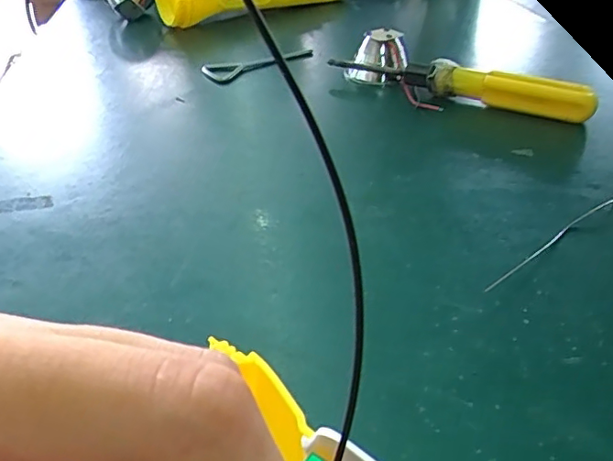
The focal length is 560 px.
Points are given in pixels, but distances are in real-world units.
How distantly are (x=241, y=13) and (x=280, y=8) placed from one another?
0.135 ft

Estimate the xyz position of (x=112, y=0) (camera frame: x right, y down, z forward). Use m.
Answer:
(-0.164, -0.194, 0.477)

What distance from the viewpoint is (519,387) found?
0.157 meters

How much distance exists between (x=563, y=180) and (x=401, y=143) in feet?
0.247

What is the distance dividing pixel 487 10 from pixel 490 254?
0.484 m

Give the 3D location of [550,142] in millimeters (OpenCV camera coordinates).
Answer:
(119, -43, 274)

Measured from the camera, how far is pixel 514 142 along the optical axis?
0.901ft

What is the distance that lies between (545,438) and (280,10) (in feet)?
1.388

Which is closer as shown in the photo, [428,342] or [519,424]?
[519,424]

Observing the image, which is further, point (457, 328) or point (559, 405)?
point (457, 328)

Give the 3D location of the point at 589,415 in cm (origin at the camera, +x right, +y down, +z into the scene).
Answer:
(7.5, 4.9, 14.9)

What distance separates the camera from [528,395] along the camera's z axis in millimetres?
155

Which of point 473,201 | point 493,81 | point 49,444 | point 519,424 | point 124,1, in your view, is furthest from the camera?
point 124,1

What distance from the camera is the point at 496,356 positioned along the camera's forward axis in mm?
167

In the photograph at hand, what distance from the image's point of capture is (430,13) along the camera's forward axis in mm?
610

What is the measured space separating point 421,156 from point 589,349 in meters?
0.127

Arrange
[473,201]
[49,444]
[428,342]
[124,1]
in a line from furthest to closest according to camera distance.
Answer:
[124,1] > [473,201] > [428,342] > [49,444]

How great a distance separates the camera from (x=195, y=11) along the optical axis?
16.93 inches

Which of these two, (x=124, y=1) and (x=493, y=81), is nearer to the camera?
(x=493, y=81)

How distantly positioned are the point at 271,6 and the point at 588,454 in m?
0.431

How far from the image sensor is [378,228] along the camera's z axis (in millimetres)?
224

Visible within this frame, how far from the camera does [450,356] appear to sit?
0.547ft

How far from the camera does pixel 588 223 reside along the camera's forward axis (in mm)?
220
